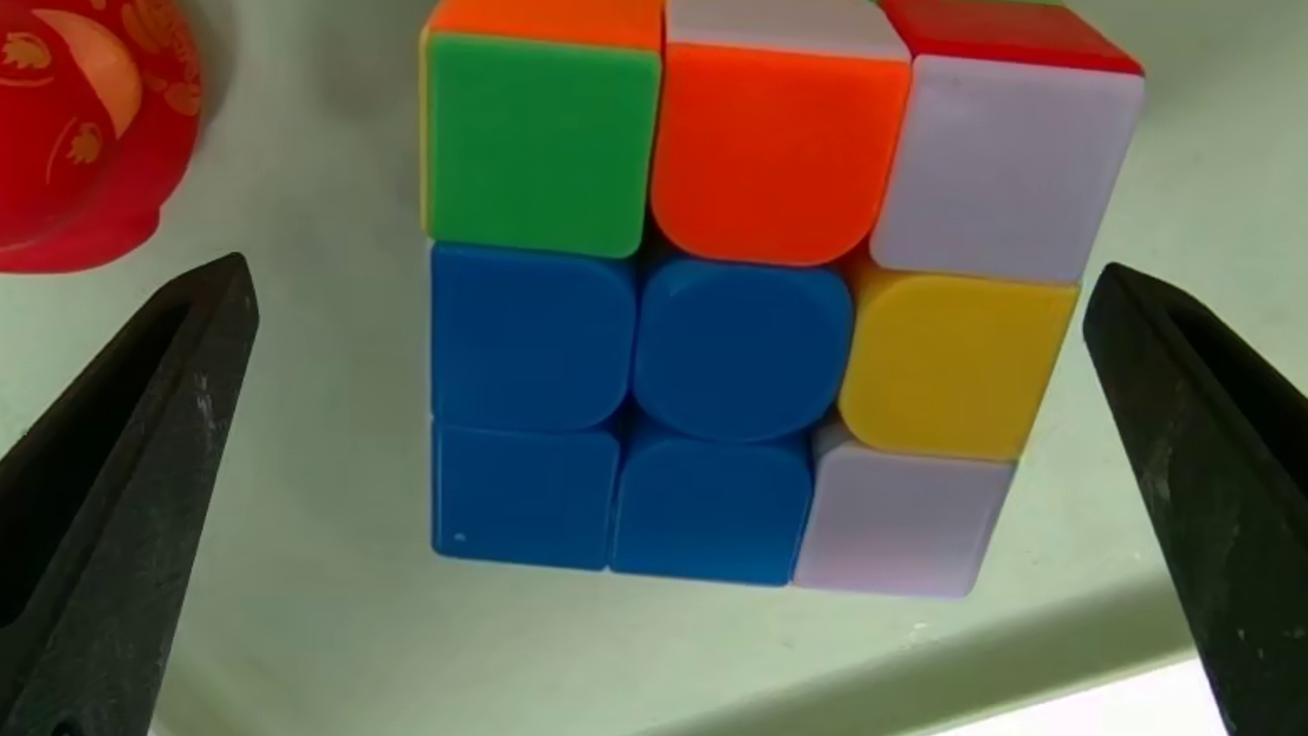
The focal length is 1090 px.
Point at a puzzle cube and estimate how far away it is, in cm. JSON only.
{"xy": [732, 274], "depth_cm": 9.1}
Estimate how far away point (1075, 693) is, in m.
0.181
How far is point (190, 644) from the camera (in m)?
0.200
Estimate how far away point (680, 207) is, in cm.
8.8
